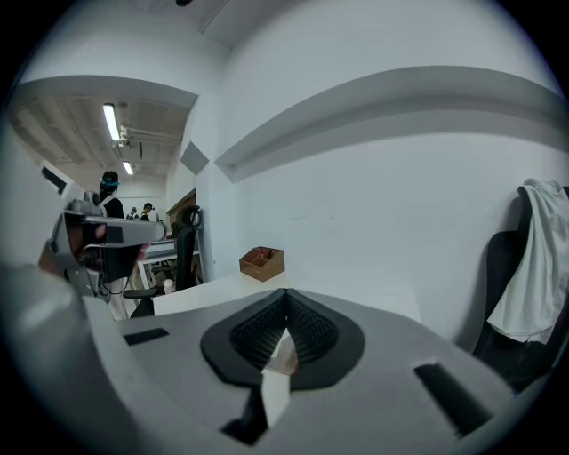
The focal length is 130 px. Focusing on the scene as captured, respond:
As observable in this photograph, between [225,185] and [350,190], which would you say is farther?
[225,185]

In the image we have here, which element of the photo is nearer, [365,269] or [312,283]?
[365,269]

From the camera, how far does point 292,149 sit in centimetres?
62.2

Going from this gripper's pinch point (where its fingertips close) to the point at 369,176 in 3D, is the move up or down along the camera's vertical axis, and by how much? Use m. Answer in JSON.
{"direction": "up", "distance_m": 0.228}

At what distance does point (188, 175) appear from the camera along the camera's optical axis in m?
1.522

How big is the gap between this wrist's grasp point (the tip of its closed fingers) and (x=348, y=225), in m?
0.461

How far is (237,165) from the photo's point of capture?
3.059 feet

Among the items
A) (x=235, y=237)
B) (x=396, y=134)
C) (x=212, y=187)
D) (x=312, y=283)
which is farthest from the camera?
(x=235, y=237)

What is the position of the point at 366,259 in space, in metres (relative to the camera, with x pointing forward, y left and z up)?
(0.454, -0.305, -0.129)

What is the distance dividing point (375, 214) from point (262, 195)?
23.38 inches

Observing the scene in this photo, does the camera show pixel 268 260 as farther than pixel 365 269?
Yes

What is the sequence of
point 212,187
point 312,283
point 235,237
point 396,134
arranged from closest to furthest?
1. point 396,134
2. point 312,283
3. point 212,187
4. point 235,237

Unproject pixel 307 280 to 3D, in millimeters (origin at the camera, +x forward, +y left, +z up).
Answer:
(629, -105, -274)

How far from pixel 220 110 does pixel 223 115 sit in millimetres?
129

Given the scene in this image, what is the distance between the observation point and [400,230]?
0.374 metres

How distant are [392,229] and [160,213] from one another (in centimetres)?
686.1

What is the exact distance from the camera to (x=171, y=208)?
9.768ft

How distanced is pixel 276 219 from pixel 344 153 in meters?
0.462

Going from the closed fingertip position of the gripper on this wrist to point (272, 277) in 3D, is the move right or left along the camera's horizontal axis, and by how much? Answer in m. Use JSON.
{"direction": "left", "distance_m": 0.059}

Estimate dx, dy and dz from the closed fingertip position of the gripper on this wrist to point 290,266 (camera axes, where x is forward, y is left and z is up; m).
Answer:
(0.584, -0.030, -0.165)

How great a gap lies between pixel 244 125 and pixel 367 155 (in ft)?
2.019

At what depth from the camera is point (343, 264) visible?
20.16 inches

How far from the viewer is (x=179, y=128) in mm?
2205

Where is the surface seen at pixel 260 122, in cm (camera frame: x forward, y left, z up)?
(51.9, 11.3, 46.8)

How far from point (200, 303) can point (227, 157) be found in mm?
873

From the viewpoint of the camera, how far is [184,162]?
37.87 inches

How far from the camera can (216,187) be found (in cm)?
88.8
